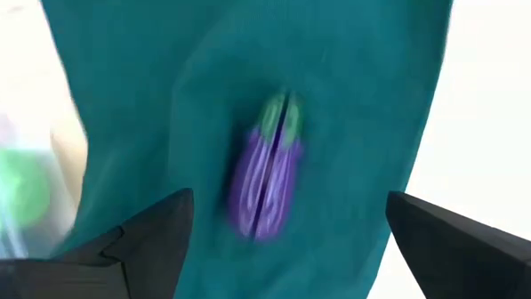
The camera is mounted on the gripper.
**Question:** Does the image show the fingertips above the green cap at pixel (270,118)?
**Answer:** no

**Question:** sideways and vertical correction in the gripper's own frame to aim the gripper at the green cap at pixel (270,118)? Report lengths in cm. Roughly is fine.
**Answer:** 1 cm left, 2 cm up

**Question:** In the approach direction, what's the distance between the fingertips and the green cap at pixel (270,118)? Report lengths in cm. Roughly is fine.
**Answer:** ~4 cm

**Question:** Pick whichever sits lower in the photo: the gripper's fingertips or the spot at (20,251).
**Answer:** the spot at (20,251)

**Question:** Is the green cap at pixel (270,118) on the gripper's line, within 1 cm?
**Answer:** no

